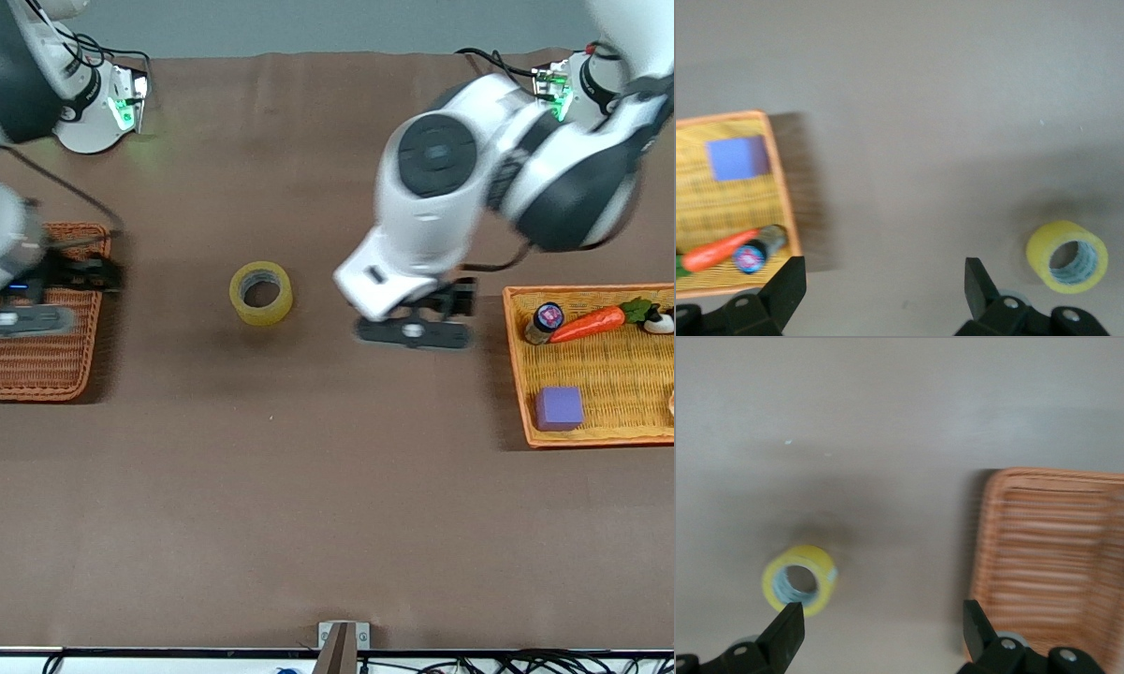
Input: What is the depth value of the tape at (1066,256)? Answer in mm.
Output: The tape at (1066,256) appears at a camera distance of 484 millimeters.
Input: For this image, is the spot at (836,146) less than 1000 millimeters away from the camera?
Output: Yes
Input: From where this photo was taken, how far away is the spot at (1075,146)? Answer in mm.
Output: In this image, the depth of the spot at (1075,146) is roughly 452 millimeters.
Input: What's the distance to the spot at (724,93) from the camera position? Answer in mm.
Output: The distance from the camera to the spot at (724,93) is 454 millimeters.
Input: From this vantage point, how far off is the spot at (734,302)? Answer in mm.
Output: Measured from the camera, the spot at (734,302) is 105 millimeters away.
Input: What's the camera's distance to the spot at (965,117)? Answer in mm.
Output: The spot at (965,117) has a depth from the camera of 450 millimeters.
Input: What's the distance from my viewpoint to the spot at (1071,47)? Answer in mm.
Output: The spot at (1071,47) sits 427 millimeters from the camera.
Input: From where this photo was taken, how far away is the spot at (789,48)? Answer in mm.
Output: The camera's distance to the spot at (789,48) comes out to 440 millimeters.
